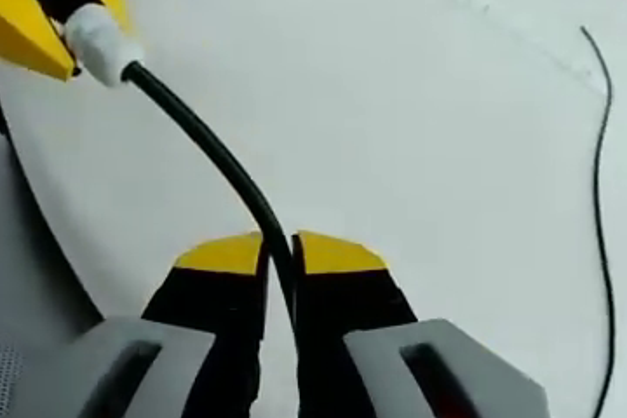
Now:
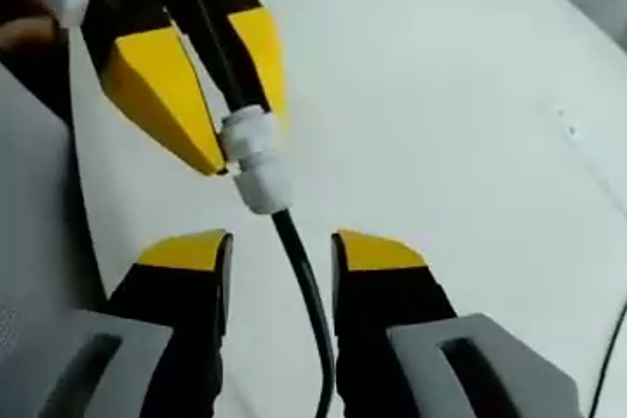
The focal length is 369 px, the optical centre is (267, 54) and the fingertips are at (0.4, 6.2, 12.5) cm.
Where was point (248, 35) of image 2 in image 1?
out of view
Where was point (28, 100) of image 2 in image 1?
out of view
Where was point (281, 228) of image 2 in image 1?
[146, 87]
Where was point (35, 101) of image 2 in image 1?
out of view
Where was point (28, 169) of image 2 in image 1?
out of view
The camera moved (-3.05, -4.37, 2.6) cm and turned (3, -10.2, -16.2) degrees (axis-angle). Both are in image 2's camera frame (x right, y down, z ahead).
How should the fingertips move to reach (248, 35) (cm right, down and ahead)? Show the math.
Same point in image 1: out of view, so can't triangulate
Depth ~ 13.1 cm
Right of the camera = (x - centre x) * depth / focal length = (248 - 267) * 13.1 / 369 = -0.7 cm
Down from the camera = (y - centre y) * depth / focal length = (35 - 54) * 13.1 / 369 = -0.7 cm
From the fingertips = (right, down, depth) - fingertips = (-0.7, -0.7, 13.1) - (0.4, 6.2, 12.5) = (-1.1, -6.9, 0.6) cm
Between the fingers? no
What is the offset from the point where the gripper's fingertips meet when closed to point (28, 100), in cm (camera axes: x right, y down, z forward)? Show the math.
Same point in image 1: out of view, so can't triangulate
Depth ~ 27.5 cm
Right of the camera ~ -21.1 cm
Down from the camera ~ 4.0 cm
From the fingertips = (right, down, depth) - fingertips = (-21.1, 4.0, 27.5) - (0.4, 6.2, 12.5) = (-21.5, -2.2, 15.0) cm
Between the fingers? no
